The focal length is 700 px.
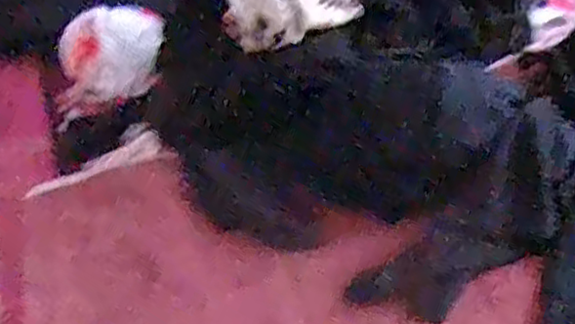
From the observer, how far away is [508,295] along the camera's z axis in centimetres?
78.7

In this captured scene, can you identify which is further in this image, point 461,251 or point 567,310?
point 461,251

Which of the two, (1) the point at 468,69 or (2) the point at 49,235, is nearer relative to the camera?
(2) the point at 49,235

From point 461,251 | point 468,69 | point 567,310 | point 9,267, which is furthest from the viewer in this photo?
point 468,69

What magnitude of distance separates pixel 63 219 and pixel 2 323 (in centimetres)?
18.3

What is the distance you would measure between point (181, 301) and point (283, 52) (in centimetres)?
40.1

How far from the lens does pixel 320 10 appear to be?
102.1 cm

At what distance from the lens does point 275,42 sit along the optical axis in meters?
1.025

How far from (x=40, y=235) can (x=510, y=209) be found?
2.088 ft

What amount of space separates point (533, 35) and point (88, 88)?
792 millimetres

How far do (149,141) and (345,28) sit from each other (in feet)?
1.131

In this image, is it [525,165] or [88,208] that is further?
[88,208]

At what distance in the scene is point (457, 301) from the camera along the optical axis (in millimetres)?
802

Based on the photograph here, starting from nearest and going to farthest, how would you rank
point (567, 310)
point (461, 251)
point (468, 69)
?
point (567, 310) → point (461, 251) → point (468, 69)

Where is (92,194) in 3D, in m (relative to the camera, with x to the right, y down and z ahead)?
(-0.286, 0.049, 1.051)

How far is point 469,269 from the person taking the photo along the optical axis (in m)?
0.828

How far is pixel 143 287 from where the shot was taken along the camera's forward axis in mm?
859

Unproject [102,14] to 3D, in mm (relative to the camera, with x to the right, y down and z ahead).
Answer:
(-324, -260, 1282)

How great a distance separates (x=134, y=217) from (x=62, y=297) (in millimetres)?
172

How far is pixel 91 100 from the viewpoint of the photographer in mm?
1287

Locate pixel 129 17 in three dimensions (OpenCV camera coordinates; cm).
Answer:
(-28.0, -25.7, 129.1)

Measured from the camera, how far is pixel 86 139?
50.13 inches

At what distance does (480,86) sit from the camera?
3.401 feet
